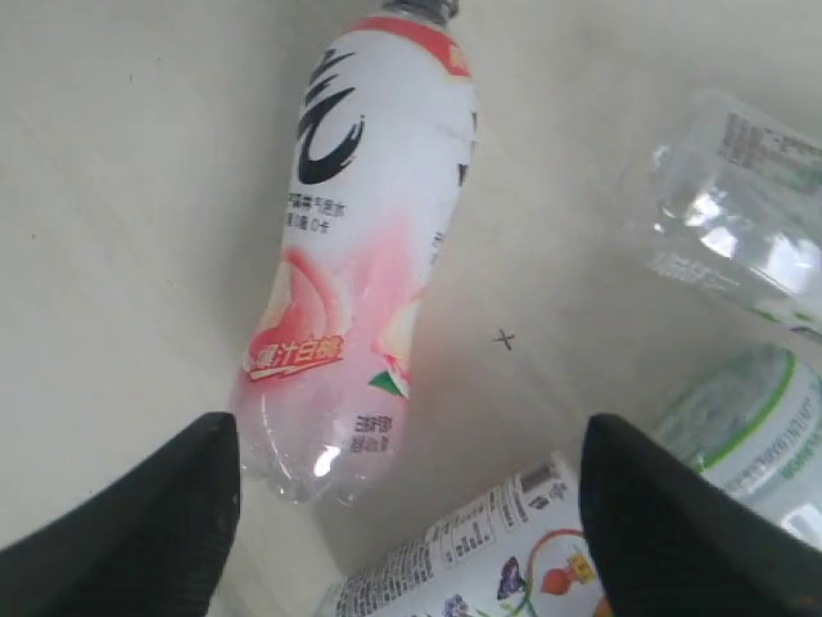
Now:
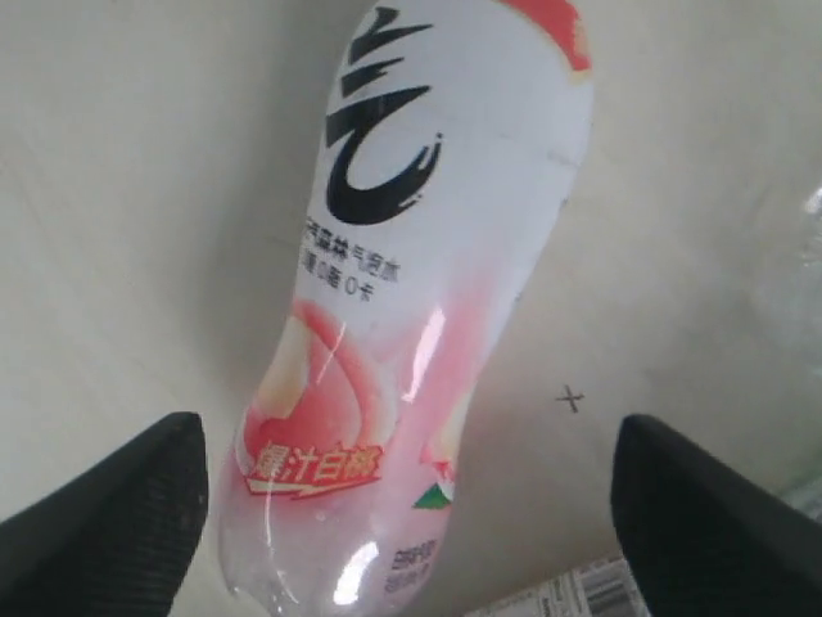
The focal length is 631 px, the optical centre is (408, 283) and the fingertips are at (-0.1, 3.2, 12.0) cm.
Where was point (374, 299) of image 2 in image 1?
[330, 231]
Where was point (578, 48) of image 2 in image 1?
[455, 62]
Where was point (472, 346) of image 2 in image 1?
[403, 264]
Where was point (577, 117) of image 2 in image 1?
[458, 105]
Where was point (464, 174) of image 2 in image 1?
[381, 140]
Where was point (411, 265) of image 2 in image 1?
[353, 204]
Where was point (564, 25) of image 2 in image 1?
[443, 48]
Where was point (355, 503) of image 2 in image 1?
[324, 377]
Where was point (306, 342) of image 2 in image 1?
[289, 273]
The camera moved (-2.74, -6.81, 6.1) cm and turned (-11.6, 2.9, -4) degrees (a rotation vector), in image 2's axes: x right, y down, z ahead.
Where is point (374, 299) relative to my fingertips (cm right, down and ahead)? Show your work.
Same point in image 1: (330, 231)
Lens distortion: small
Corrected for the turn = (330, 231) rotated by (11.6, -2.9, 4) degrees = (302, 91)
Shift in y = 91 − 299 = -208 px
Pixels from centre = 91 − 283 = -192 px
Depth = (focal length × move down − pixels from centre × move ahead) / shift = (631 × (-6.81) − (-192) × 6.1) / (-208) = (-4297.11 − (-1171.2)) / (-208) = -3125.91 / (-208) = 15.0 cm
Right of the camera = (x − centre x) × depth / focal length = (374 − 408) × 15.0 / 631 = -0.8 cm
Down from the camera = (y − centre y) × depth / focal length = (299 − 283) × 15.0 / 631 = 0.4 cm
From the fingertips = (right, down, depth) − fingertips = (-0.8, 0.4, 15.0) − (-0.1, 3.2, 12.0) = (-0.7, -2.8, 3.0) cm
Between the fingers? no
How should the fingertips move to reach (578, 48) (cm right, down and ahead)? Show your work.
Same point in image 1: (455, 62)
Lens distortion: small
Corrected for the turn = (455, 62) rotated by (11.6, -2.9, 4) degrees = (447, -90)
Shift in y = -90 − 48 = -138 px
Pixels from centre = -90 − 283 = -373 px
Depth = (focal length × move down − pixels from centre × move ahead) / shift = (631 × (-6.81) − (-373) × 6.1) / (-138) = (-4297.11 − (-2275.3)) / (-138) = -2021.81 / (-138) = 14.7 cm
Right of the camera = (x − centre x) × depth / focal length = (578 − 408) × 14.7 / 631 = 4.0 cm
Down from the camera = (y − centre y) × depth / focal length = (48 − 283) × 14.7 / 631 = -5.5 cm
From the fingertips = (right, down, depth) − fingertips = (4.0, -5.5, 14.7) − (-0.1, 3.2, 12.0) = (4.1, -8.7, 2.7) cm
Between the fingers? no
